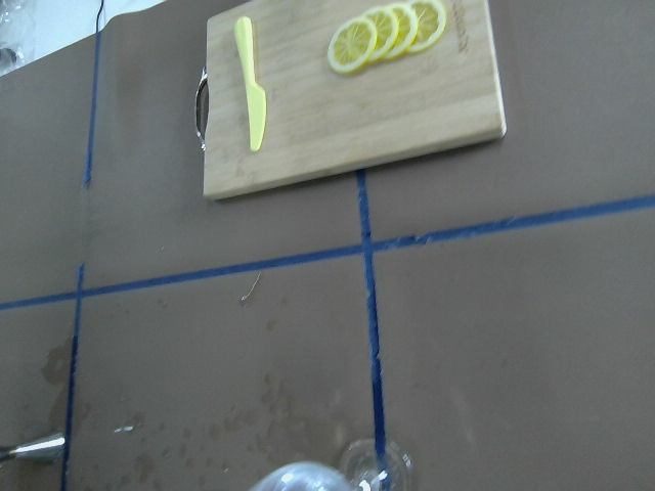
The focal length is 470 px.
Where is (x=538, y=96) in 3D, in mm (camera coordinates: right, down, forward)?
(191, -134, 429)

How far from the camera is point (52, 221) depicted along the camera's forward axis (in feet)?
2.209

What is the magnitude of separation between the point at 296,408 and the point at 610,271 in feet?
0.999

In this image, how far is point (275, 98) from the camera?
1.744ft

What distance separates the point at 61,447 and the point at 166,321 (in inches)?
8.27

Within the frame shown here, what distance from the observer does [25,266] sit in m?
0.678

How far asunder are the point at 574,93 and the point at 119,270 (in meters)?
0.543

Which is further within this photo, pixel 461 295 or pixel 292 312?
pixel 292 312

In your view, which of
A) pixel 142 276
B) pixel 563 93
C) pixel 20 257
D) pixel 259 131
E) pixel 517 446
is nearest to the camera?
pixel 517 446

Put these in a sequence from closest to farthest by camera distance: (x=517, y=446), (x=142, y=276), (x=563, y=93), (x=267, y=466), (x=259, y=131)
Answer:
(x=517, y=446), (x=563, y=93), (x=267, y=466), (x=259, y=131), (x=142, y=276)

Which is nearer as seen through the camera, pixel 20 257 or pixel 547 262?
pixel 547 262

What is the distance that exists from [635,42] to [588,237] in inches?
6.93

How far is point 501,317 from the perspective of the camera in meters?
0.404

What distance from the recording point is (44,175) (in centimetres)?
70.4

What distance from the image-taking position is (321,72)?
1.681 feet

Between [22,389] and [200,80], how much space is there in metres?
0.472

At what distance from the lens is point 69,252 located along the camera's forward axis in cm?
64.6

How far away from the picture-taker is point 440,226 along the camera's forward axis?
44.2 centimetres

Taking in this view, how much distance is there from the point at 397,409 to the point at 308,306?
13.1 centimetres

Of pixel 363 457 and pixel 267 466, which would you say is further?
pixel 267 466

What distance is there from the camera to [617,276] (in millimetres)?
376

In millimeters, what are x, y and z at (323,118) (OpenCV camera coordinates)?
(-5, -133, 500)

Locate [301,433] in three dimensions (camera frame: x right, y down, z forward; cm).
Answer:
(-2.6, 18.3, 45.6)
